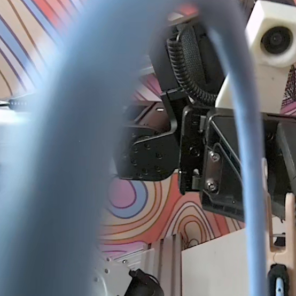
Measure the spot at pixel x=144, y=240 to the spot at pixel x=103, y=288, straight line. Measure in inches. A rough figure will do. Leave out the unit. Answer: 15
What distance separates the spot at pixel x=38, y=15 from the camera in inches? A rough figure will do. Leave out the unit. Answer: 28
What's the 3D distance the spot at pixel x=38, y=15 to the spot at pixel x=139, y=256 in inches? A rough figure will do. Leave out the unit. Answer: 19
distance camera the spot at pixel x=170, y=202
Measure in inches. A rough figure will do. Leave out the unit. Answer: 33
